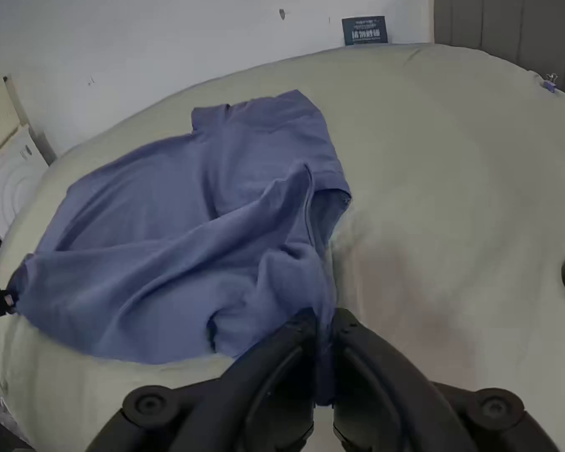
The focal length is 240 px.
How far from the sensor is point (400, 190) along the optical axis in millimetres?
183

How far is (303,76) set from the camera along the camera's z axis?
1.568 feet

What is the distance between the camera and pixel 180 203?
24.2 centimetres

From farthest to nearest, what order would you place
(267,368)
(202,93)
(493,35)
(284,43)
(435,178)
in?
1. (284,43)
2. (202,93)
3. (493,35)
4. (435,178)
5. (267,368)

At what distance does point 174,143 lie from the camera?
0.34 meters

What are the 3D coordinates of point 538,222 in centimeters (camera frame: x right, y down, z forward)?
(20.4, 0.3, 11.4)

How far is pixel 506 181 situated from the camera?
0.15 metres

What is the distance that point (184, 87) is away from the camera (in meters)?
0.87

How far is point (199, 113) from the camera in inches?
13.83

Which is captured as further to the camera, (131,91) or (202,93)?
(131,91)

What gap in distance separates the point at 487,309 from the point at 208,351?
18.6 cm

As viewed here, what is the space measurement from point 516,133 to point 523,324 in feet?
0.77

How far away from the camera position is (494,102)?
217mm

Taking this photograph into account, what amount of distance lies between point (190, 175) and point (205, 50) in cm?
83.2

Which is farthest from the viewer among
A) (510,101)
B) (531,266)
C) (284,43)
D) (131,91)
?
(131,91)

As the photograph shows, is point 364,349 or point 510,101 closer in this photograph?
point 364,349

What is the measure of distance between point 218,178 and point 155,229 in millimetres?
86

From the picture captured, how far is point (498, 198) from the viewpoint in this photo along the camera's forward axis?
0.14m

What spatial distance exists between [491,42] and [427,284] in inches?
27.05

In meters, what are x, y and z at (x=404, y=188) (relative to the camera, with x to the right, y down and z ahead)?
(0.104, -0.032, 0.184)

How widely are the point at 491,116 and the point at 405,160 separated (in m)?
0.17

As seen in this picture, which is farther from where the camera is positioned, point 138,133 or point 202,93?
point 202,93

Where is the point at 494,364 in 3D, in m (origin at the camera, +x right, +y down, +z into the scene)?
(0.116, 0.086, 0.084)
